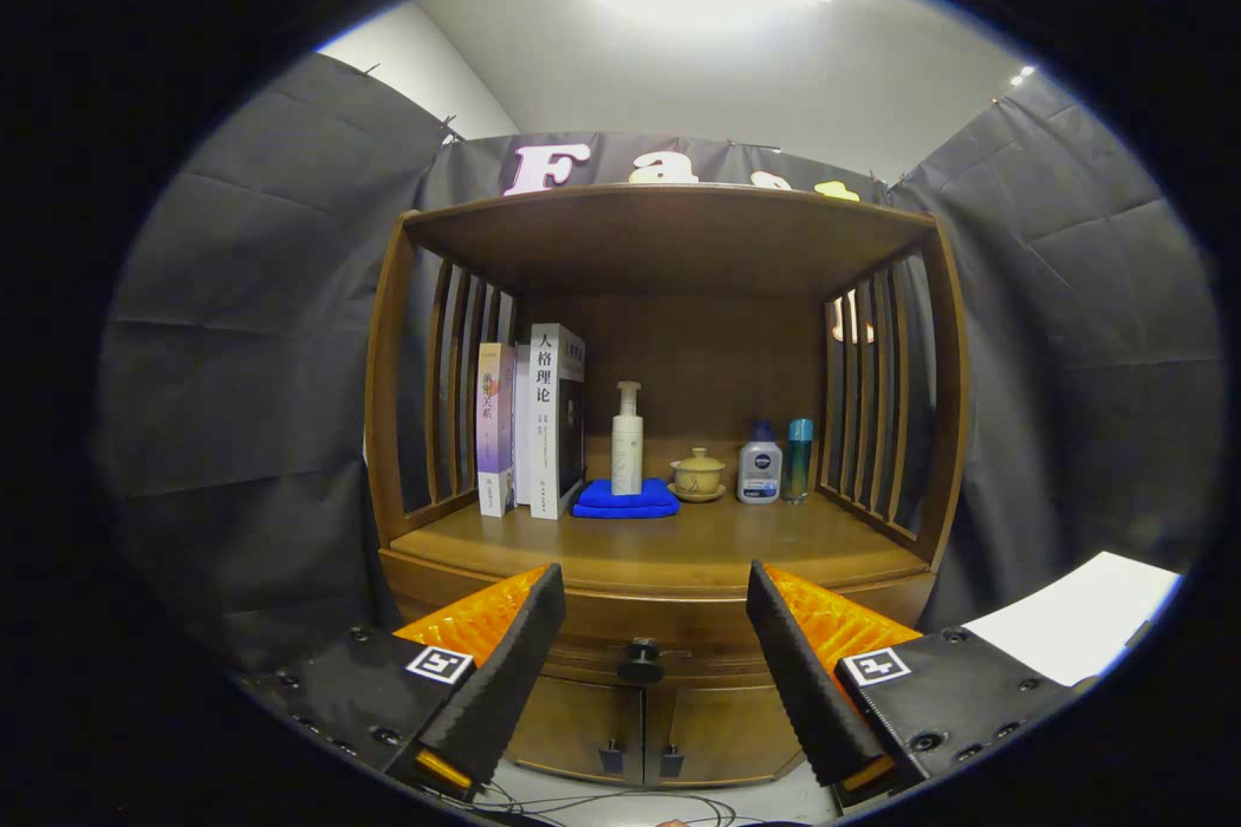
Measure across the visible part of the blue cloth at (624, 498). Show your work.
Physical size ≈ 12.0 cm
Edge pixels: (578, 500), (673, 496)
Size in the image = √((673 − 578)² + (500 − 496)²) = 95 px
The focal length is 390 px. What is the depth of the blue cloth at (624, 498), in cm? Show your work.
Depth = focal length × physical size / size in the image = 390 × 12.0 / 95 = 49.3 cm
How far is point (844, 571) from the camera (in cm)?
29.9
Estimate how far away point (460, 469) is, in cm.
45.2
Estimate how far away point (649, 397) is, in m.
0.623
